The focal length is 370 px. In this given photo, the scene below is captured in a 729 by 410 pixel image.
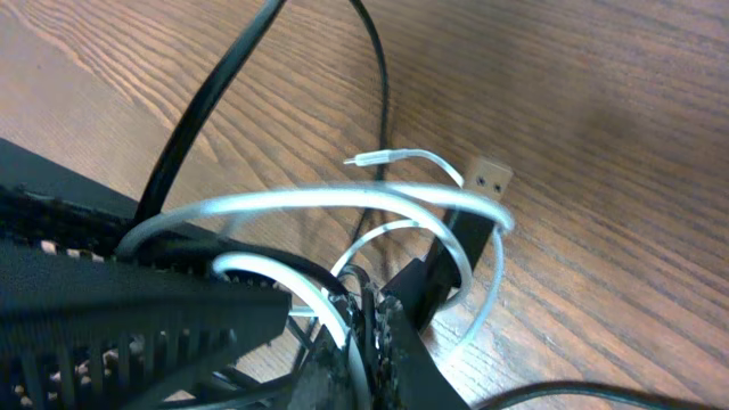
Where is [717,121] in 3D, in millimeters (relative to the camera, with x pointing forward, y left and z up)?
(174, -169, 39)

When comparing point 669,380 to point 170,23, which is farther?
point 170,23

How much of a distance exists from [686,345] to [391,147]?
0.590 feet

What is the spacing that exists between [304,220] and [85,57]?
1.143 ft

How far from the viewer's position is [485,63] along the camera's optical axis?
22.3cm

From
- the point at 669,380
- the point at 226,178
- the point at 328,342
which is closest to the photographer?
the point at 328,342

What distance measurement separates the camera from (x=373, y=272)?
0.769 ft

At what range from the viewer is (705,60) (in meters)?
0.179

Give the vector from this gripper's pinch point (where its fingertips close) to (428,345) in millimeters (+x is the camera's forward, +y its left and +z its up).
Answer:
(120, -40, -48)

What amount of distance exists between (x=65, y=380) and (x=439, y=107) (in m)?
0.215

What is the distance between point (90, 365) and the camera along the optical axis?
6.7 centimetres

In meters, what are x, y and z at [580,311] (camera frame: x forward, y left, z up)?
(0.186, -0.111, -0.055)

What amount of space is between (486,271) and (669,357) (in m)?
0.088

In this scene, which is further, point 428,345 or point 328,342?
point 428,345

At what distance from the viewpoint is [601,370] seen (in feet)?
0.588

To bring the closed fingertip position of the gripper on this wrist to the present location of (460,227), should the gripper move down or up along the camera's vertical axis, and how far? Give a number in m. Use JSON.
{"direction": "up", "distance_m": 0.028}

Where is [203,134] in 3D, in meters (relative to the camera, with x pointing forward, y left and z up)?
(0.313, 0.134, 0.058)

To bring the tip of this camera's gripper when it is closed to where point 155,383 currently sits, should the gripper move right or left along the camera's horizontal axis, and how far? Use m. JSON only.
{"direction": "left", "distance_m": 0.046}

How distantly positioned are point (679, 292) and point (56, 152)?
0.547 m

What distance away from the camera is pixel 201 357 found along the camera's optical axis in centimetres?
8.8

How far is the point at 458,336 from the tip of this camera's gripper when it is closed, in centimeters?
13.3

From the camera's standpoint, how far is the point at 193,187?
310 millimetres

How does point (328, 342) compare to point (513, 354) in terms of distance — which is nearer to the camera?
point (328, 342)

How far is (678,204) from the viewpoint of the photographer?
17.6cm

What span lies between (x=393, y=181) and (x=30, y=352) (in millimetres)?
196

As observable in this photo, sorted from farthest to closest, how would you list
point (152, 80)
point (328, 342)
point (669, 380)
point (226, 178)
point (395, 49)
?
1. point (152, 80)
2. point (226, 178)
3. point (395, 49)
4. point (669, 380)
5. point (328, 342)

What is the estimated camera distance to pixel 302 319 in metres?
0.249
